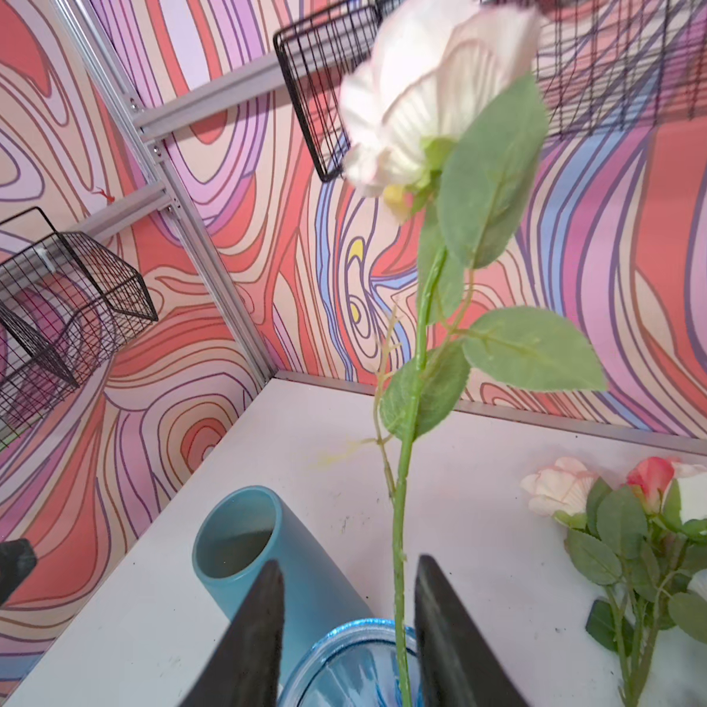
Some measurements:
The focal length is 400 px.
<question>In a depth map coloured red for near and blue for far, would the white flower at (453, 50) be bluer than the vase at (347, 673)?</question>
<answer>no</answer>
<question>To push the teal ceramic cylinder at (253, 531) toward the white flower at (453, 50), which side of the teal ceramic cylinder at (253, 531) does my hand go on, right or left, from the camera's view?</question>
<answer>left</answer>
<question>Trimming the picture strip by strip from its bottom, does the vase survive longer than the teal ceramic cylinder at (253, 531)?</question>
<answer>no</answer>
<question>If someone said the teal ceramic cylinder at (253, 531) is to the right of the white flower at (453, 50) in this photo, would they be wrong?</question>
<answer>yes</answer>
<question>Suppose both were swapped for identical balls at the same spots. Which ball would appear larger, the vase or the teal ceramic cylinder at (253, 531)?</question>
<answer>the vase</answer>
